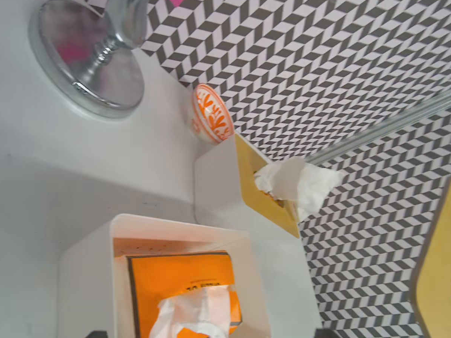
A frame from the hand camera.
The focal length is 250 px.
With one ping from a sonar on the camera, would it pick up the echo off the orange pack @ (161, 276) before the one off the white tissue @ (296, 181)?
yes
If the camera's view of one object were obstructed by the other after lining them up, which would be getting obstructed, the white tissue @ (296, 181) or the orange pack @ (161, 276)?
the white tissue
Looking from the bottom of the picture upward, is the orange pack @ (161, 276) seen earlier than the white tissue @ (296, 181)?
yes
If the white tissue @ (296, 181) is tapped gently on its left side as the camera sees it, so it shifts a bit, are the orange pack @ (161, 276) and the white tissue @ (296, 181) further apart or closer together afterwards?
further apart
